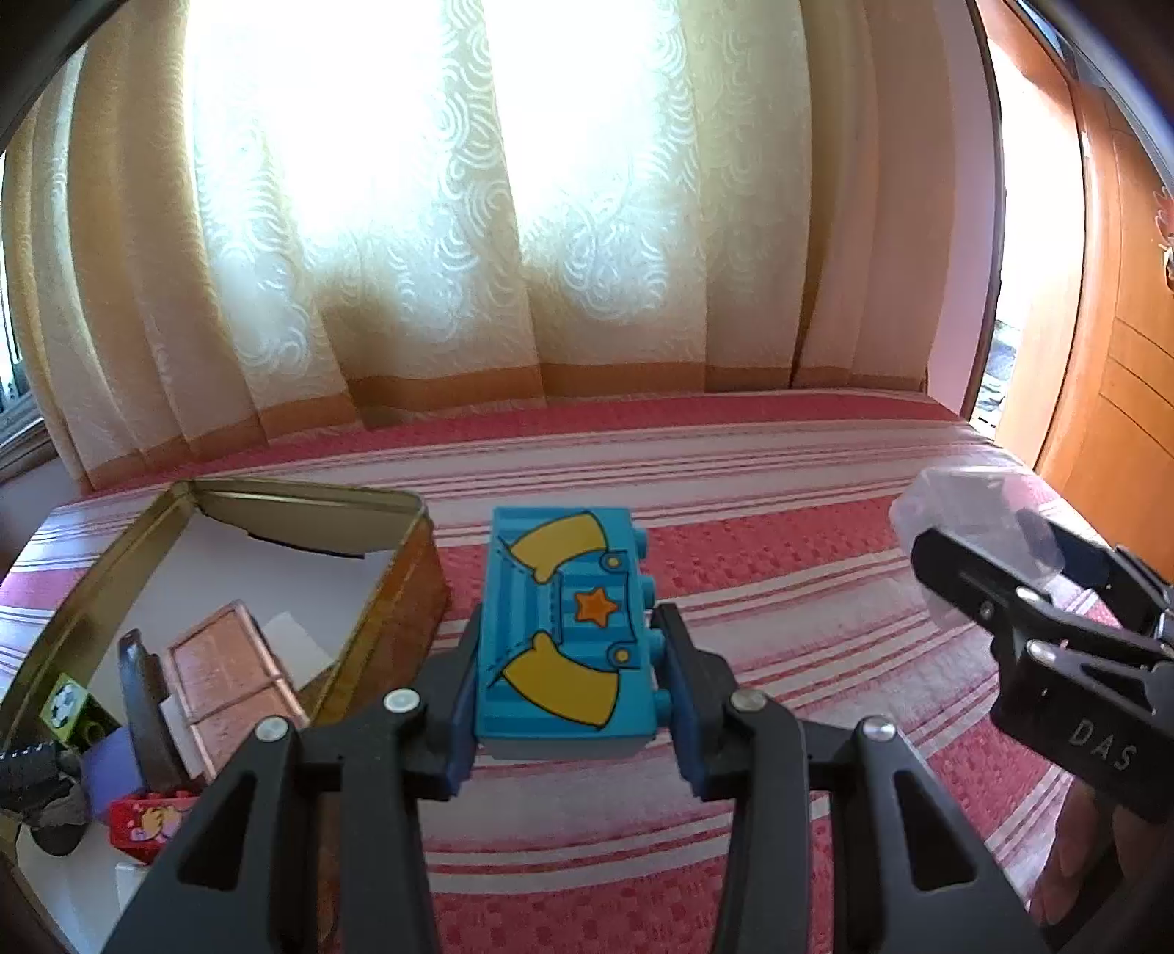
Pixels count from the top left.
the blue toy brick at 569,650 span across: 3.8 centimetres
